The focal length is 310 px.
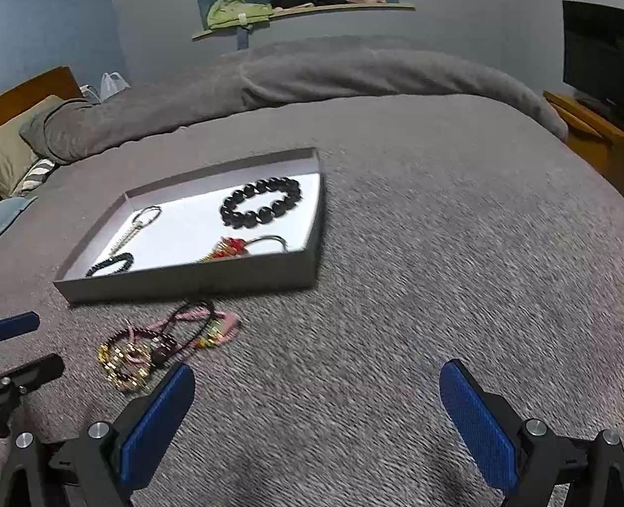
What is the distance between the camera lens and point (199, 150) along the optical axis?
21.85 inches

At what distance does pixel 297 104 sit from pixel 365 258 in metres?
0.577

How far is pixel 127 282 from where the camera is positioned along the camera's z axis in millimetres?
233

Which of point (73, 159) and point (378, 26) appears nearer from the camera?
point (73, 159)

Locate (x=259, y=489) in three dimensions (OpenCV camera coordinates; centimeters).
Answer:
(-2.9, 12.8, 12.9)

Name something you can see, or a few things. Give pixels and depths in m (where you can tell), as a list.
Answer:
- black bead bracelet [262,203]
- pearl strand [141,223]
- wooden stand [621,155]
- dark blue bead bracelet [111,263]
- grey shallow tray [199,285]: 0.230 m

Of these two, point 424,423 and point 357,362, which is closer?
point 424,423

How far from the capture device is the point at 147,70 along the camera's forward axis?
1934 mm

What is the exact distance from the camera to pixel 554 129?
54.3 cm

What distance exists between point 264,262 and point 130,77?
2.762m

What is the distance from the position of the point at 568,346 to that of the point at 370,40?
1317 millimetres

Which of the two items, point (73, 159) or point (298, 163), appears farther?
point (73, 159)

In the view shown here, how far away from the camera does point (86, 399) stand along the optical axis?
17.3cm

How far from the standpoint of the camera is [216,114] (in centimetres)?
73.2

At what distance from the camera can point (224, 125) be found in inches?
26.15

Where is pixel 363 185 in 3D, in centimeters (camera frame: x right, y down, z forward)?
(5.5, -7.5, 32.6)

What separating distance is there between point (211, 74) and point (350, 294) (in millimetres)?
880

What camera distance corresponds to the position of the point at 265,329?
202 millimetres
